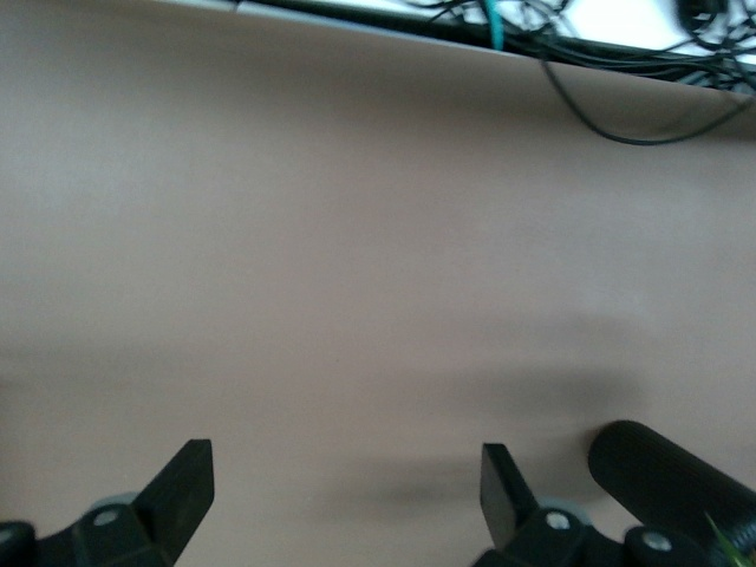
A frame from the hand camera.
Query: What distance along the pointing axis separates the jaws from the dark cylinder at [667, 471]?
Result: 25.8cm
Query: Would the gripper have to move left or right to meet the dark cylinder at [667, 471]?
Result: right
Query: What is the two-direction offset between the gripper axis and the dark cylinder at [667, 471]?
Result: right: 29.3cm, down: 15.3cm
